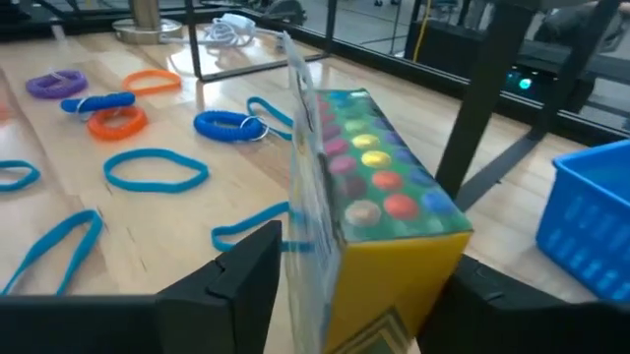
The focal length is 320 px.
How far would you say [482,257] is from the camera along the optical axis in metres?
0.183

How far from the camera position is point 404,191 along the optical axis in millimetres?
69

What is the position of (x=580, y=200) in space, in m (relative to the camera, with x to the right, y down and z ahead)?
(0.132, 0.010, 0.157)

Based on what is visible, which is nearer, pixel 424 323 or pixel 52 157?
pixel 424 323

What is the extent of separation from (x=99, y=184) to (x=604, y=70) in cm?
248.4

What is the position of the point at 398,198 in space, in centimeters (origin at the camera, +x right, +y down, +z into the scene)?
(1.8, 0.4, 6.7)

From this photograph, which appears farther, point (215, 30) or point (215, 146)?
point (215, 30)

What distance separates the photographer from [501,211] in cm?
21.8

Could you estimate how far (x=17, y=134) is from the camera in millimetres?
247

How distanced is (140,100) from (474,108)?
0.978 ft

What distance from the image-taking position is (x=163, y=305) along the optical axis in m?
0.036

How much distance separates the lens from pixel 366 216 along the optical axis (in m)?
0.062

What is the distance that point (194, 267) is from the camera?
0.531ft

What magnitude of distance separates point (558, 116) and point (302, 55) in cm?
32.9

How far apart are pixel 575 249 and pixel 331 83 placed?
0.981ft

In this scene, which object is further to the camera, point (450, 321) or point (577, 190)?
point (577, 190)

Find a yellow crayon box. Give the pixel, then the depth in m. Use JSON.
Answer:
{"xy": [379, 197], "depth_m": 0.067}

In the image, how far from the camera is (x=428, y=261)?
0.063 m
